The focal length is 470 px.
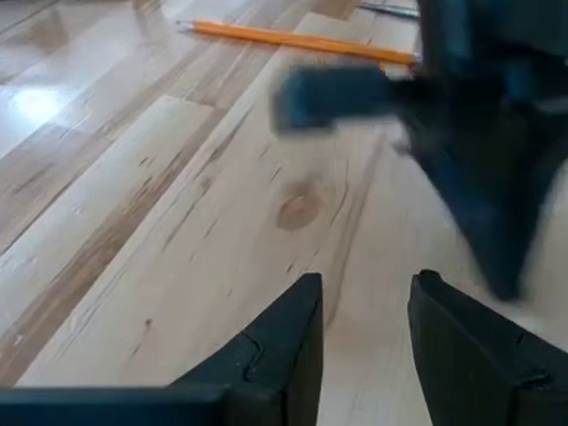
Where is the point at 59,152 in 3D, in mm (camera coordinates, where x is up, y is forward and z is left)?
(31, 254, 115)

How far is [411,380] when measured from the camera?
0.173 meters

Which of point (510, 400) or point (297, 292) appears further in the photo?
point (297, 292)

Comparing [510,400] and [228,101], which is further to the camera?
[228,101]

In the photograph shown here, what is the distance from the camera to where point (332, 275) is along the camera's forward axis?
0.205 m

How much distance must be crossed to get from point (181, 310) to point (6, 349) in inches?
2.46

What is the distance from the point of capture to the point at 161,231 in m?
0.220

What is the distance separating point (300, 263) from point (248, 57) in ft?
0.566

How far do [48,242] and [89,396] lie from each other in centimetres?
19.8

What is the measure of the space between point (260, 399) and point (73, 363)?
15.5cm

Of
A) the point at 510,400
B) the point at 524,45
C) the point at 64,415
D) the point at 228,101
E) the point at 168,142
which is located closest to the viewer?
the point at 64,415

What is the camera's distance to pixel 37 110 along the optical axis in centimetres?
27.7

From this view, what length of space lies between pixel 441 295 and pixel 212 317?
11.9 centimetres

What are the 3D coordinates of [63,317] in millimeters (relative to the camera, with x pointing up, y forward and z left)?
(-40, 190, 84)

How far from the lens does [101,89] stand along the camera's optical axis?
11.51 inches

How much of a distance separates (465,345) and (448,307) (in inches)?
0.49

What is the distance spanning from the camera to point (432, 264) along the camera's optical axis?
209 millimetres

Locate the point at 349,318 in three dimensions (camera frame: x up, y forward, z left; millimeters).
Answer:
(-43, 190, -27)

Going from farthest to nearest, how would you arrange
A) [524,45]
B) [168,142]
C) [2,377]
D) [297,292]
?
[168,142], [2,377], [524,45], [297,292]

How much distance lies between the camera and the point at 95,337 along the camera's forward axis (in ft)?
0.606

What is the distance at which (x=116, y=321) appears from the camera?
18.9 centimetres

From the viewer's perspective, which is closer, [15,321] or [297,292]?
[297,292]

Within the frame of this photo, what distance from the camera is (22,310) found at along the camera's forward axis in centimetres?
19.3
